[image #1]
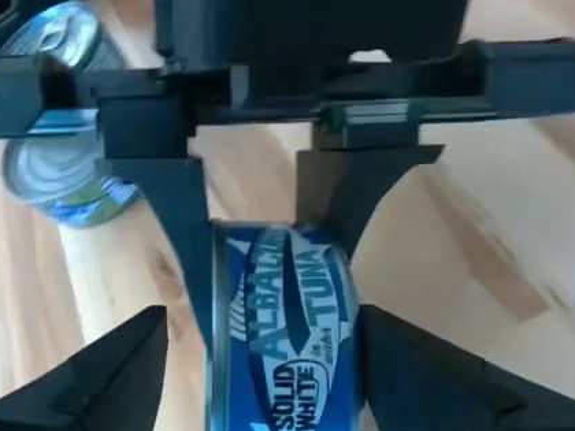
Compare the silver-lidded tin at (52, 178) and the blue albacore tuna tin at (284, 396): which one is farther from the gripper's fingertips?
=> the silver-lidded tin
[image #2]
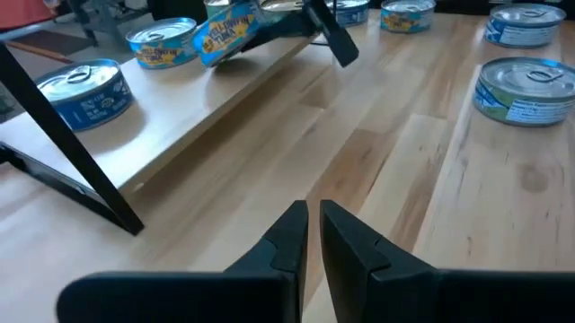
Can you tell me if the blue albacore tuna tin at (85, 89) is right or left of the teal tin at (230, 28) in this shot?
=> left
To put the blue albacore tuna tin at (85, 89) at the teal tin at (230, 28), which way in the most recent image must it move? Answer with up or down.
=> up
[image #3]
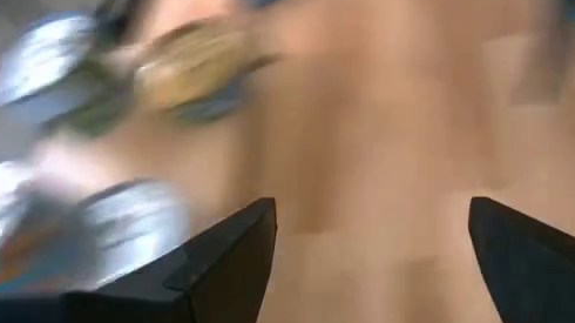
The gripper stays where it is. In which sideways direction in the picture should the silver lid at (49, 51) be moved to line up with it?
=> right
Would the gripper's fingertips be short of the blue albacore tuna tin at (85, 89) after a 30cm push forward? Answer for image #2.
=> nope
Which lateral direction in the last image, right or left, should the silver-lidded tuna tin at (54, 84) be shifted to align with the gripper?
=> right
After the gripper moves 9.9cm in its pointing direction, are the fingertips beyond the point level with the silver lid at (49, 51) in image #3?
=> nope
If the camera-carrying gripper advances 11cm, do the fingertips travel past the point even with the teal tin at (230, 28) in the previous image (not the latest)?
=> nope
